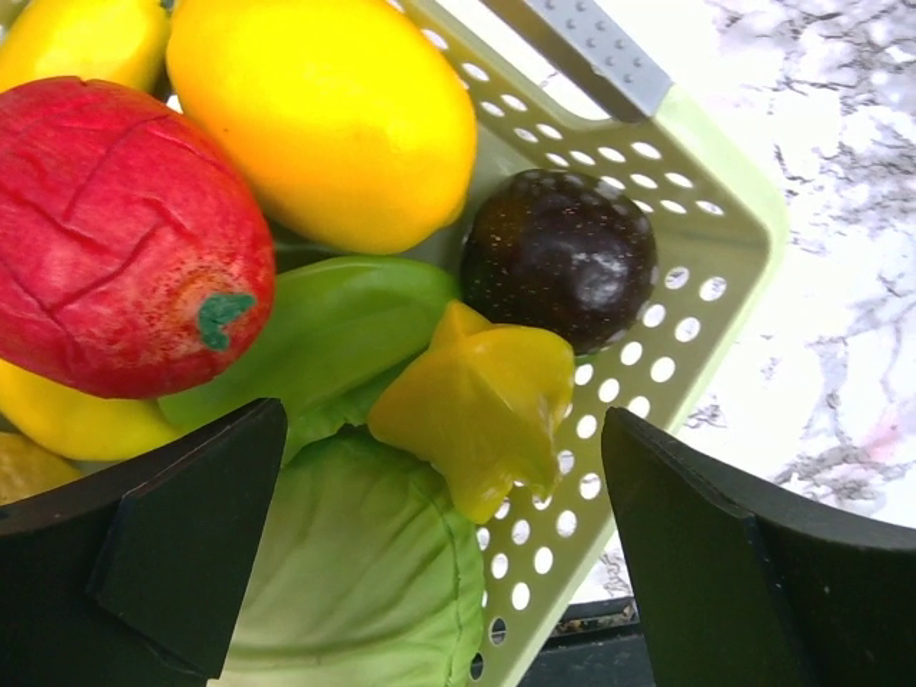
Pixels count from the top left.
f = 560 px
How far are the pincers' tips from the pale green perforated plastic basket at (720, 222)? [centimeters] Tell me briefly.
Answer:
Something like 10.5 centimetres.
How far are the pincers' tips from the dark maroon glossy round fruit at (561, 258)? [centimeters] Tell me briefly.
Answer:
Something like 6.0 centimetres.
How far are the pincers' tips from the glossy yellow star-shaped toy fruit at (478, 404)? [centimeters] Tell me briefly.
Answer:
Something like 1.4 centimetres.
